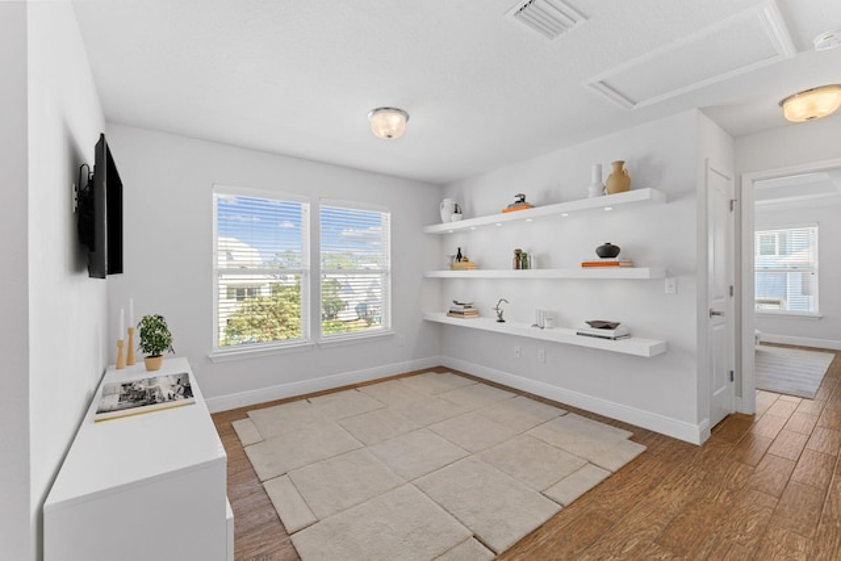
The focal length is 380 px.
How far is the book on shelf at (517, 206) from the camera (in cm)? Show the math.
Edge pixels: (501, 212), (532, 204)
Physical size ~ 33.5 cm
Apparent size = sqrt((532 - 501)**2 + (212 - 204)**2) = 32 px
Depth = focal length * physical size / apparent size = 380 * 33.5 / 32 = 397.8 cm
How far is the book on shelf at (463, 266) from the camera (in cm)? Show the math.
Edge pixels: (450, 265), (475, 265)
Physical size ~ 32.7 cm
Apparent size = 475 - 450 = 25 px
Depth = focal length * physical size / apparent size = 380 * 32.7 / 25 = 497.0 cm
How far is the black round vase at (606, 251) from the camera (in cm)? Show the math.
Edge pixels: (595, 250), (621, 250)
Physical size ~ 22.2 cm
Apparent size = 621 - 595 = 26 px
Depth = focal length * physical size / apparent size = 380 * 22.2 / 26 = 324.5 cm
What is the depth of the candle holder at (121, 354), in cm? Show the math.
Edge pixels: (120, 339), (120, 369)
Physical size ~ 21.5 cm
Apparent size = 369 - 339 = 30 px
Depth = focal length * physical size / apparent size = 380 * 21.5 / 30 = 272.3 cm
